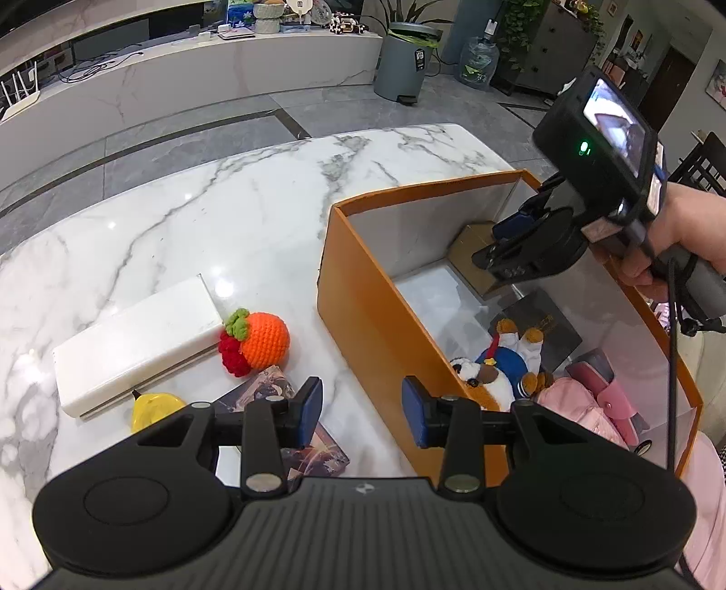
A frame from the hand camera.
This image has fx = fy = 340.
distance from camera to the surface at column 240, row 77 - 1.234 meters
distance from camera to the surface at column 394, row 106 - 1.531 meters
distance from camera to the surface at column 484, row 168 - 0.513 meters
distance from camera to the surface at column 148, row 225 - 0.313 meters
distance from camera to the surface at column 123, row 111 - 1.007 meters
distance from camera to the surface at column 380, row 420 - 0.254 meters
